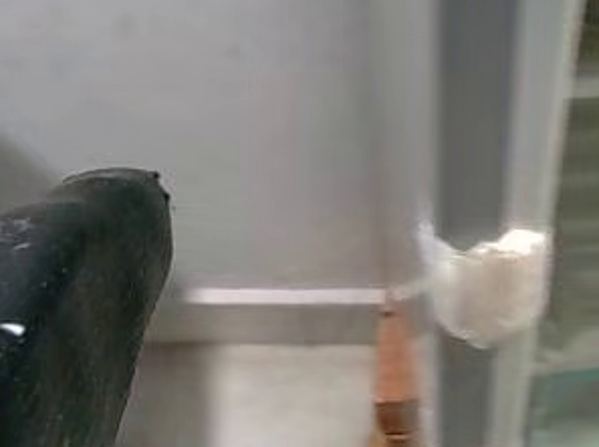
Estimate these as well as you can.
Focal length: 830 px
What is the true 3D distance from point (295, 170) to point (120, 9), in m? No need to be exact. About 0.24 metres.
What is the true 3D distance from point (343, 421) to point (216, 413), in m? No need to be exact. About 0.15 metres.
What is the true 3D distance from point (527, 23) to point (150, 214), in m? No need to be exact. About 0.10 metres.
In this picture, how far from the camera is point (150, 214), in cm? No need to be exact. About 10 centimetres.
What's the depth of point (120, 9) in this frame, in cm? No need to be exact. About 72 centimetres.
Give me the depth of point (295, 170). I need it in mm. About 840 millimetres.
